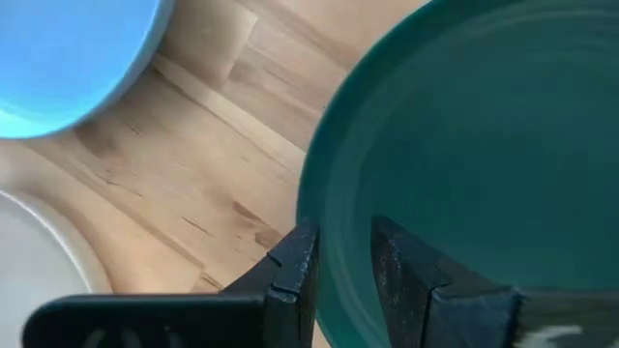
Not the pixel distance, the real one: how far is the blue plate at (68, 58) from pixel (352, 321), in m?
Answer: I get 0.210m.
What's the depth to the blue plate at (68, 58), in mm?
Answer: About 177mm from the camera.
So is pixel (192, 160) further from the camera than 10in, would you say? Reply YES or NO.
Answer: NO
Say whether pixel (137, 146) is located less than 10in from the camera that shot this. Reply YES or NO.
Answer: YES
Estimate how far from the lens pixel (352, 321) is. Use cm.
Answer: 14.2cm or so.
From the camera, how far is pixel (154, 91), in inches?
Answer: Somewhere near 6.9in.
